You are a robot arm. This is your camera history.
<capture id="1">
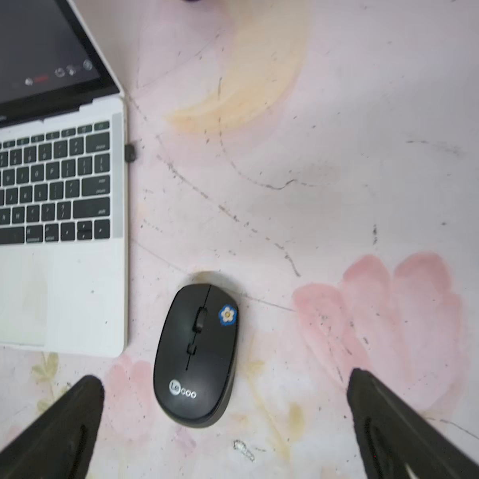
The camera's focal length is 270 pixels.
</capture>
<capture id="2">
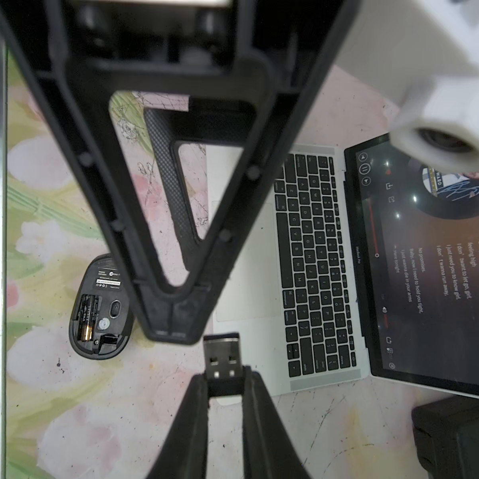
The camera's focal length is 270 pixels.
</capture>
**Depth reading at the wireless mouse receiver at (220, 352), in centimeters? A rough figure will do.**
9

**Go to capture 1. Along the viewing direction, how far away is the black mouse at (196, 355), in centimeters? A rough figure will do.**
19

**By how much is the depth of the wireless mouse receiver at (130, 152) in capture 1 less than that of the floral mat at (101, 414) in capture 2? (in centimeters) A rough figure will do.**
4

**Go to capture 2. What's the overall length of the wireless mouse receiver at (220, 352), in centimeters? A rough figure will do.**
2

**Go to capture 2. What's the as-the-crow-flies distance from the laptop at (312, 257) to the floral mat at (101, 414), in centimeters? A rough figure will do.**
30

